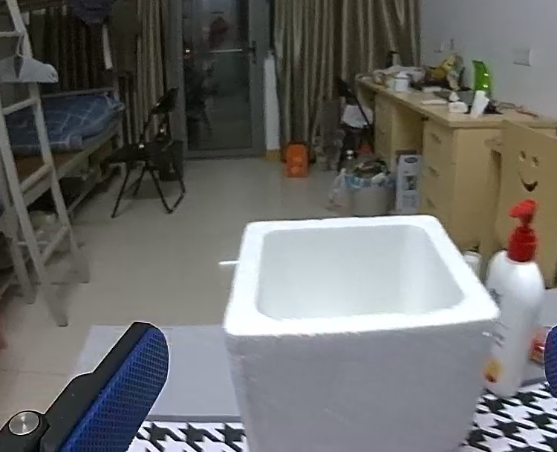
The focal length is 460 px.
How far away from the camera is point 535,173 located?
113.0cm

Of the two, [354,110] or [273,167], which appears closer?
[354,110]

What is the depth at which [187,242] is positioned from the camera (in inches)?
98.74

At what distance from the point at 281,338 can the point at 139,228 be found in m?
2.57

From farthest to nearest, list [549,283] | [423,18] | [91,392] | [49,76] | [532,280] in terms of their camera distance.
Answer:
[423,18]
[49,76]
[549,283]
[532,280]
[91,392]

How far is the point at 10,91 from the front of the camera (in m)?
2.62

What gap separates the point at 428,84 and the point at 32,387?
2.77m

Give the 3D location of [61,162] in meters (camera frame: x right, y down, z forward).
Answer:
(-1.312, -0.347, 2.506)

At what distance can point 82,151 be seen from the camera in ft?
9.08

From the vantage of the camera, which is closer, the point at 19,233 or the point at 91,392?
the point at 91,392

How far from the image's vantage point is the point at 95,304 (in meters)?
1.95

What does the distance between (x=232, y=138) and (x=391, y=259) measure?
3701mm

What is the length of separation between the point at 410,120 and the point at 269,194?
110.0 centimetres

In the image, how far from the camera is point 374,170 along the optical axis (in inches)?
103.43

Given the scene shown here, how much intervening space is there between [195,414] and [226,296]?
1.59m

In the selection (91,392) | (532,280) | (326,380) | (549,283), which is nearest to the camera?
(91,392)

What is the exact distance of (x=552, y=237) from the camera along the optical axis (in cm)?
107.7

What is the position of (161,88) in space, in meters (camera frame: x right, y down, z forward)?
(-0.997, -1.110, 3.600)

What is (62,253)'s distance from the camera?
239.3 cm

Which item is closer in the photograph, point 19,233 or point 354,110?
point 19,233

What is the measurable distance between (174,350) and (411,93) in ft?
7.79

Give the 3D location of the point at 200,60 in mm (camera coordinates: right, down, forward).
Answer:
(-699, -1395, 3716)

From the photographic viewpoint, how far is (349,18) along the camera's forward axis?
3450 mm
